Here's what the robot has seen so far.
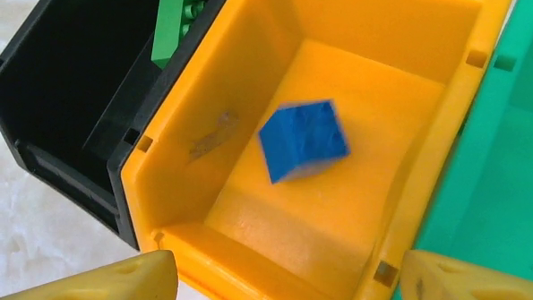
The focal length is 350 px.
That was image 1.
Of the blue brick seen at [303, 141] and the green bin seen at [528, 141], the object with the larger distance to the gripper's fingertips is the green bin.
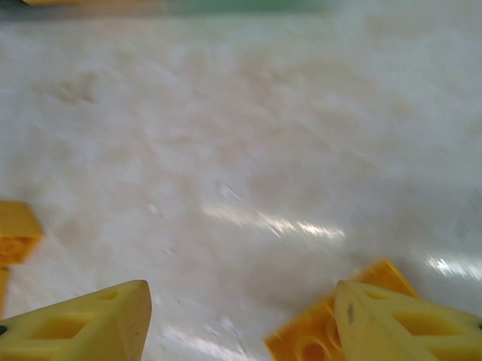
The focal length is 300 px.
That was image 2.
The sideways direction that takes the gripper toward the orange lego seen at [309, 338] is right.
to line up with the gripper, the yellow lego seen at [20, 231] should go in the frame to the right.
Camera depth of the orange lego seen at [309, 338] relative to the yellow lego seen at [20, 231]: closer.
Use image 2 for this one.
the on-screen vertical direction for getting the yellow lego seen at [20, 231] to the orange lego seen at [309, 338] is down
